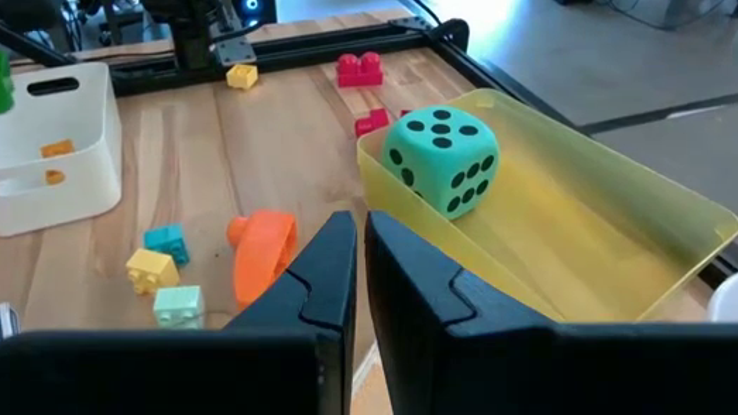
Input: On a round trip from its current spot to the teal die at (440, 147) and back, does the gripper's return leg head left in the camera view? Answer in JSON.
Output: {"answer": "yes"}
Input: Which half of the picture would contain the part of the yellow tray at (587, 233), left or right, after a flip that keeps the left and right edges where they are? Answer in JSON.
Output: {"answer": "right"}
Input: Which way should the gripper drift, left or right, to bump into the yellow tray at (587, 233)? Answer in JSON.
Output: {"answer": "right"}
